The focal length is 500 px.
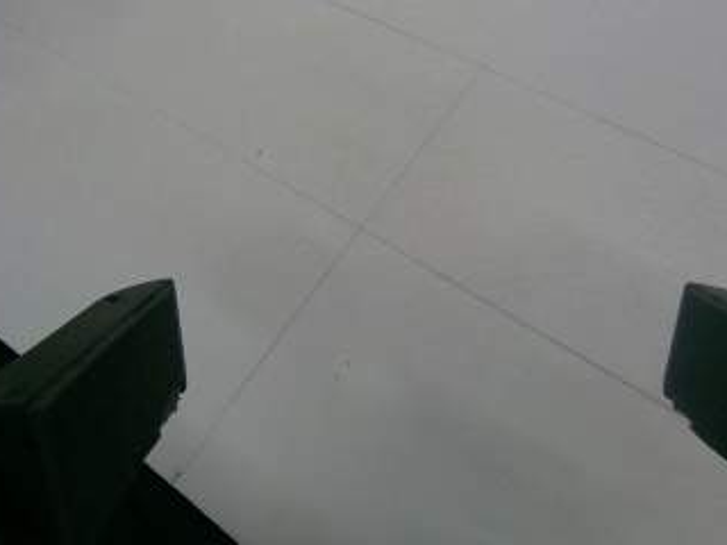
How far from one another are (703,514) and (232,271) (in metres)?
0.173

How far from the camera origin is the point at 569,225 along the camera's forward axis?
181 mm

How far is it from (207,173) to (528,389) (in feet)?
0.490

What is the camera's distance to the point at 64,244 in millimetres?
200

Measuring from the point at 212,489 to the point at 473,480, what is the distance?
0.084 m

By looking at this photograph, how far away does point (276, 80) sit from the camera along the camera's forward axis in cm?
22.1

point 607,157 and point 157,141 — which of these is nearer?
point 607,157

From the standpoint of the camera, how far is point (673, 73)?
0.660 ft

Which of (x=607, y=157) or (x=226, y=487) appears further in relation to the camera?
(x=607, y=157)

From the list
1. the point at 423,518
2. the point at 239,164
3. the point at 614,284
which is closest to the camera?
the point at 423,518

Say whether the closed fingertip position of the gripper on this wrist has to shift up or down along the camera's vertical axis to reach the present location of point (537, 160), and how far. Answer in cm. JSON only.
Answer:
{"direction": "up", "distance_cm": 5.1}

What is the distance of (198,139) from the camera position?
0.212 m

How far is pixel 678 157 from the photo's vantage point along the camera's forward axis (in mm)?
187

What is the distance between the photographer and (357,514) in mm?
153

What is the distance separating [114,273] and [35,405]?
14.8 cm

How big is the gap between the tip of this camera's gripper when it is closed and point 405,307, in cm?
6.4

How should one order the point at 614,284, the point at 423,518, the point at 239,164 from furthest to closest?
1. the point at 239,164
2. the point at 614,284
3. the point at 423,518

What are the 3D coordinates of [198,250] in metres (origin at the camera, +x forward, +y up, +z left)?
(0.193, 0.008, 0.064)

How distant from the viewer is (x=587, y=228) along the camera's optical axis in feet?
0.590

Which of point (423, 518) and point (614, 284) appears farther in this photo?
point (614, 284)

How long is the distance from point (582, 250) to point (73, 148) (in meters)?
0.215

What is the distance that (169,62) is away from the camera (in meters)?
0.231

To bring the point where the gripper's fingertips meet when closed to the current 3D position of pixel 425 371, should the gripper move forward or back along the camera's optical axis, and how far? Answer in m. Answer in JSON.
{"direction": "forward", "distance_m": 0.055}

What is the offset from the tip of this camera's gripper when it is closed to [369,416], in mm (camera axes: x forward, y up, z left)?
(52, -41, 10)

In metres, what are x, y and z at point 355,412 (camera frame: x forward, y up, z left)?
(0.164, -0.046, 0.003)

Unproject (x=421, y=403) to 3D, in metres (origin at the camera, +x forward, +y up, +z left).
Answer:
(0.163, -0.043, -0.019)

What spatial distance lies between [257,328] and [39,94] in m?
0.161
